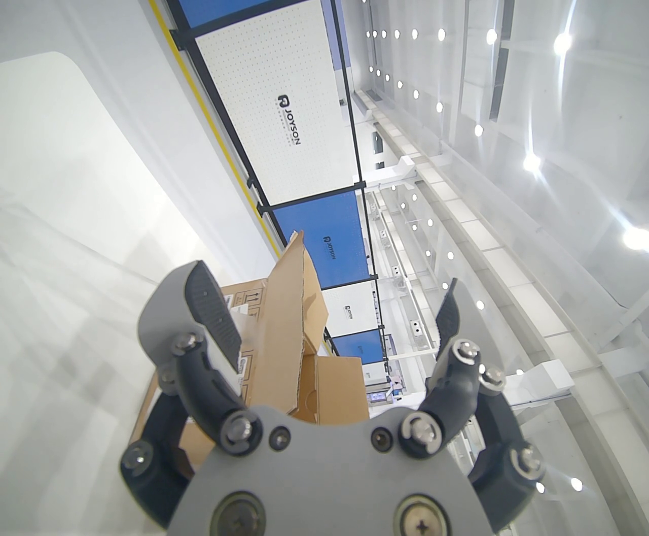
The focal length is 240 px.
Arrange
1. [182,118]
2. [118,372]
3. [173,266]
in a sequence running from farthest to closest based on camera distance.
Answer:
1. [182,118]
2. [173,266]
3. [118,372]

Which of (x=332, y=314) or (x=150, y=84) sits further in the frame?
(x=332, y=314)

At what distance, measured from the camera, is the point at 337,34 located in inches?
68.21

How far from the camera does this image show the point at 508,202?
16.210ft

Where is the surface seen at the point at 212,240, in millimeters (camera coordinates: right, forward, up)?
(-826, 1684, 192)

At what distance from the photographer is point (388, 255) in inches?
282.09

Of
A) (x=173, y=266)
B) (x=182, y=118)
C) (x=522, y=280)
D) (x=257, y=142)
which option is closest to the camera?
(x=173, y=266)

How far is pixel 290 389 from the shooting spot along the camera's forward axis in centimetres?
22.3

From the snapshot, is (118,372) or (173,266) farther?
(173,266)

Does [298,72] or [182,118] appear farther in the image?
[298,72]

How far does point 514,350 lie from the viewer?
5.201 metres

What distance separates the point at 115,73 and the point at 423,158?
727.4 cm

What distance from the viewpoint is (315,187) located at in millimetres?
2561

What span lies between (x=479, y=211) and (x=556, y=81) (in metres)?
2.936

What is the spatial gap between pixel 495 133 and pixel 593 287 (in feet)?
11.105

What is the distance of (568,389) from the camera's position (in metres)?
4.237

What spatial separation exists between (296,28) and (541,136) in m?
4.437

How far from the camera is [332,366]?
23.70 inches

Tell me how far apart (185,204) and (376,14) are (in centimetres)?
892.1

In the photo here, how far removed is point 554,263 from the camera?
4.320 m

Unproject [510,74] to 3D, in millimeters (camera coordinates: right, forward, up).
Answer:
(3199, 3972, 3445)

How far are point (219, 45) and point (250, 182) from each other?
1114 mm

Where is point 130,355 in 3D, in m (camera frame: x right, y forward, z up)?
(-0.267, 0.309, -0.116)
